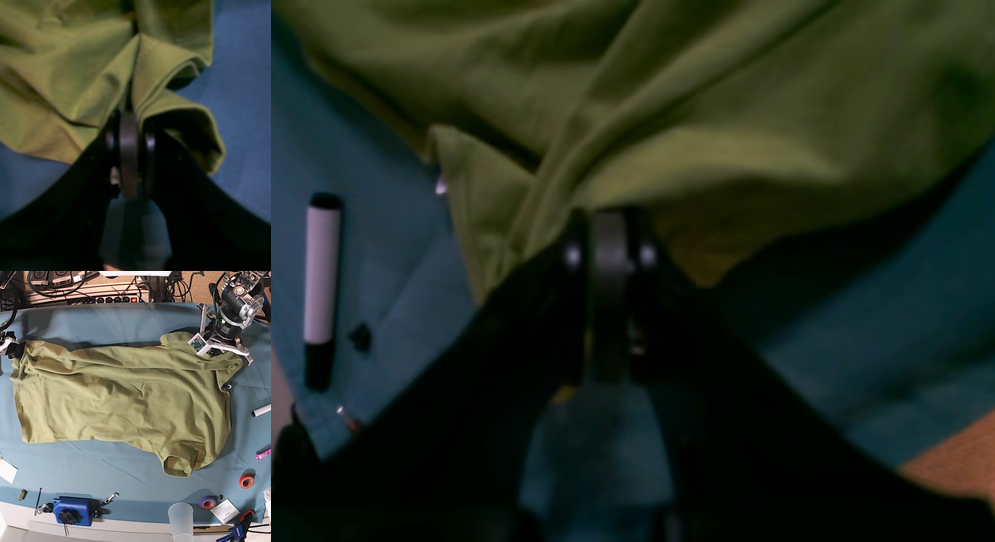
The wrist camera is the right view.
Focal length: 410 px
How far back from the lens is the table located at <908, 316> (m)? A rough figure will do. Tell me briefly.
Maybe 0.13 m.

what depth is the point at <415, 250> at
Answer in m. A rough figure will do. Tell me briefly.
Close to 0.22 m.

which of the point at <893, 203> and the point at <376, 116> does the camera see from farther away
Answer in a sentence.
The point at <376, 116> lies farther out.

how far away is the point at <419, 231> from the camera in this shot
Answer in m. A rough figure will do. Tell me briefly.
Roughly 0.22 m.

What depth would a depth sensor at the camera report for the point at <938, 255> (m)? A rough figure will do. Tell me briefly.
Depth: 0.12 m.

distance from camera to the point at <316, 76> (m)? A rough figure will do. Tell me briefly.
0.24 m.

